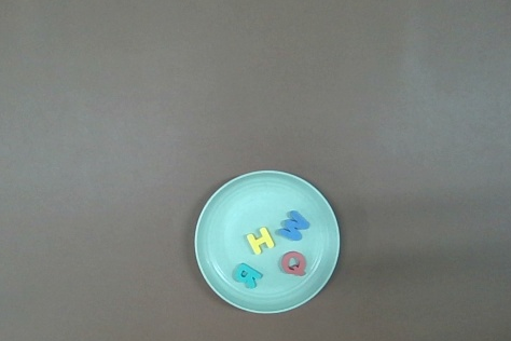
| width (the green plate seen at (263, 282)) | 19.7 cm. |
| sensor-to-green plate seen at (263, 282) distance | 60.4 cm. |
